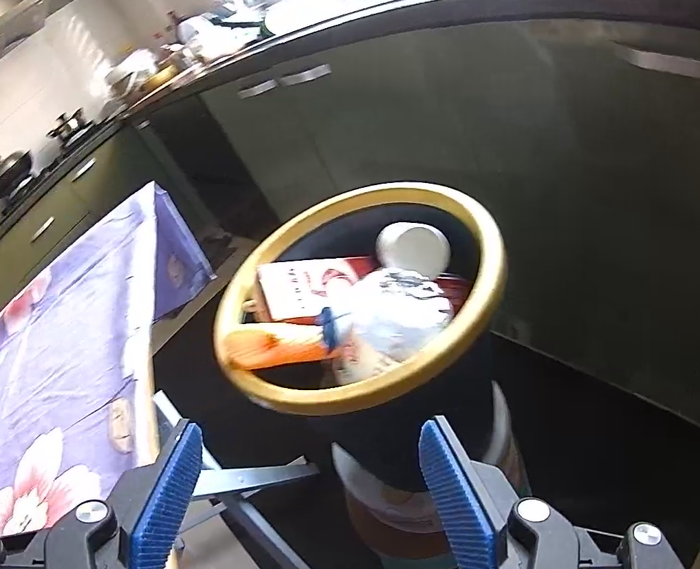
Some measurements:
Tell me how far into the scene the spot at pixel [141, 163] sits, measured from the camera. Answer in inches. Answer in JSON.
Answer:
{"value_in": 70.3}
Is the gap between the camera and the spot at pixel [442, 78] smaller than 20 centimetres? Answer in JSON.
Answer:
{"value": false}
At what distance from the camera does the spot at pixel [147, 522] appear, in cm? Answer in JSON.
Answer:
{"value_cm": 6.6}
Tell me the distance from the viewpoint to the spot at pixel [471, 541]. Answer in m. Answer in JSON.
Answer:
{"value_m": 0.072}
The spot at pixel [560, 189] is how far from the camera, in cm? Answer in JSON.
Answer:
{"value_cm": 54.0}
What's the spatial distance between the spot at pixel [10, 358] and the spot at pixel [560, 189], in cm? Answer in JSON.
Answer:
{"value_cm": 77.2}
